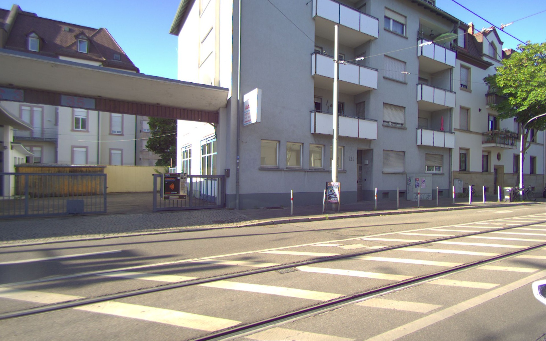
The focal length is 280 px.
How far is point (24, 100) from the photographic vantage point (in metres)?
9.31

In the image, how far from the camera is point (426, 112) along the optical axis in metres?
21.7

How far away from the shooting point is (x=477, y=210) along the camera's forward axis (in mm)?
12908

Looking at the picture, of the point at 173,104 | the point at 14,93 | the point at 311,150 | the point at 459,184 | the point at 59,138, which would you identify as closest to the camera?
the point at 14,93

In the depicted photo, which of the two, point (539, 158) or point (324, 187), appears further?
point (539, 158)

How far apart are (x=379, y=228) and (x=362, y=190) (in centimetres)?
942

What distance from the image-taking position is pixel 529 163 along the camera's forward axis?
28.9 meters

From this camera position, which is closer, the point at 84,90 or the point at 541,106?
the point at 84,90

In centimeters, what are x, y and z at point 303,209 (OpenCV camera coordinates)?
(124, 154, 1202)

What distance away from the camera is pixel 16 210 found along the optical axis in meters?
10.3

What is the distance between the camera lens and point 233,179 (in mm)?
12243

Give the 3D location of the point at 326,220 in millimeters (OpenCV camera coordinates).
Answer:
(1876, 1659, 10148)

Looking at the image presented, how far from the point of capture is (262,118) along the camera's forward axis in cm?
1299

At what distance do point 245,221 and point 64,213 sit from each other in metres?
6.38

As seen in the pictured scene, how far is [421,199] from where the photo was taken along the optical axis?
57.3 feet

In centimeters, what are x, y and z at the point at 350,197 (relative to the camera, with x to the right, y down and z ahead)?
(425, 138, 1585)

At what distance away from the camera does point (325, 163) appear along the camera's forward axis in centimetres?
1491

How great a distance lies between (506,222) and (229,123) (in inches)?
425

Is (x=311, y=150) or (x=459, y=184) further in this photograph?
(x=459, y=184)

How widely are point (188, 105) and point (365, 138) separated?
10111 millimetres

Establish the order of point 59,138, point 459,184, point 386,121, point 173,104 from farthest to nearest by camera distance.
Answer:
point 59,138 > point 459,184 > point 386,121 > point 173,104

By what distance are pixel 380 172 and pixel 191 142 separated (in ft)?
39.1

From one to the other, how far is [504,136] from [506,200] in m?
11.4
